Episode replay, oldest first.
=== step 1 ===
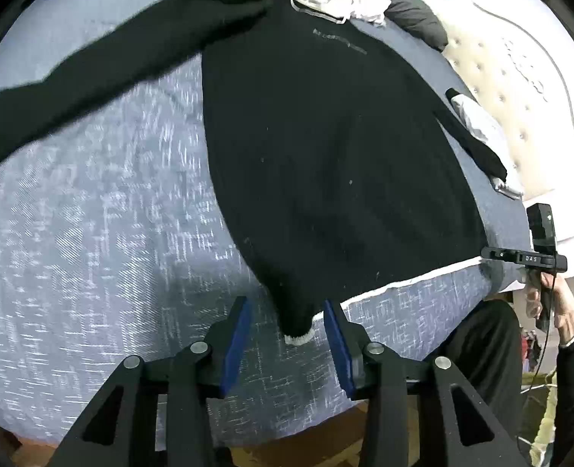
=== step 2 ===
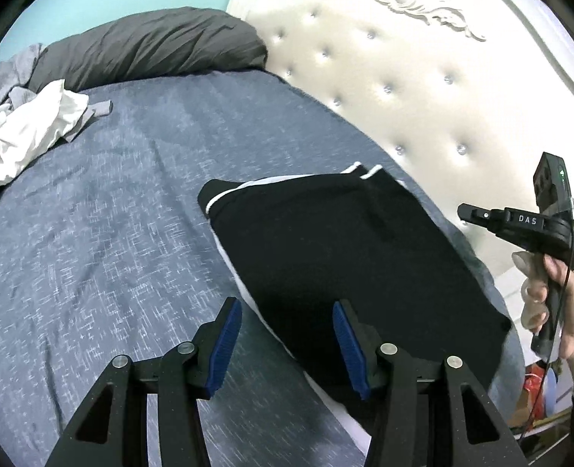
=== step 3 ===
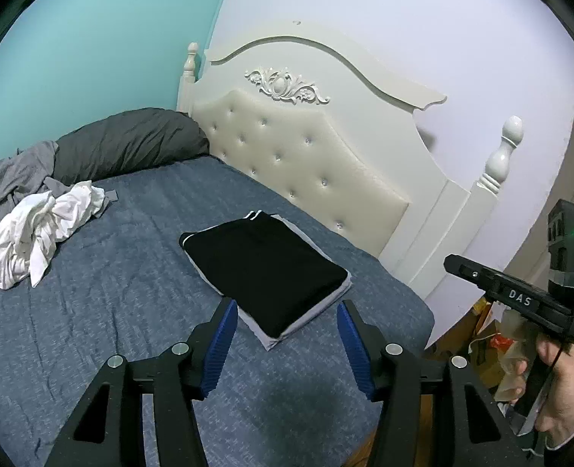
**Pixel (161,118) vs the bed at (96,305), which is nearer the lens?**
bed at (96,305)

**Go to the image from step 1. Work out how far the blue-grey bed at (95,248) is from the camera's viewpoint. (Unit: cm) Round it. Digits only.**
12

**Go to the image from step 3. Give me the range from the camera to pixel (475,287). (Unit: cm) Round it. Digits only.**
55

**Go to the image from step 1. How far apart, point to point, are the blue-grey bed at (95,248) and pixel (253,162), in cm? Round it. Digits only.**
14

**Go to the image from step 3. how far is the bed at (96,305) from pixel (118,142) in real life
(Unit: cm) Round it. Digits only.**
64

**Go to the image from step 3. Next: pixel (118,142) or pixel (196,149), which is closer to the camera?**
pixel (118,142)

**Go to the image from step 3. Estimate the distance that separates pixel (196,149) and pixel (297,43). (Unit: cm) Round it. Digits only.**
60

